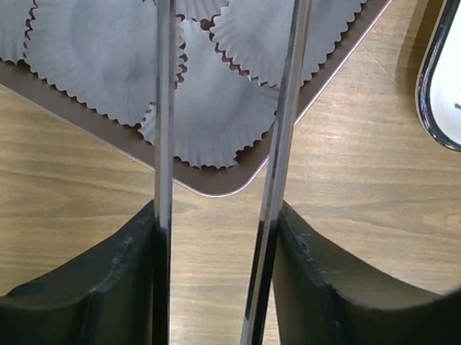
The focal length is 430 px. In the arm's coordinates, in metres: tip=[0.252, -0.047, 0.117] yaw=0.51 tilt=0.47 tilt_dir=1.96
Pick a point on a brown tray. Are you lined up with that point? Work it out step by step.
Brown tray: at (214, 182)
Where the gripper would land: (207, 129)
Error right in the picture ≈ 0.003 m
Error up in the picture ≈ -0.022 m
Picture right, in the arm's axes = (cos(yaw), sin(yaw)) = (cos(0.51), sin(0.51)) = (0.873, 0.488)
Picture up, in the arm's axes = (-sin(yaw), cos(yaw)) = (-0.488, 0.873)
Move = error right · picture right + error up · picture up = 0.003 · (0.873, 0.488) + (-0.022) · (-0.488, 0.873) = (0.013, -0.018) m
Goal = tip + move = (0.252, -0.047) + (0.013, -0.018) = (0.265, -0.065) m
Distance to move = √(0.013² + (-0.018)²) = 0.022 m
Lined up (within 0.02 m)? 0.022 ≥ 0.02, so no
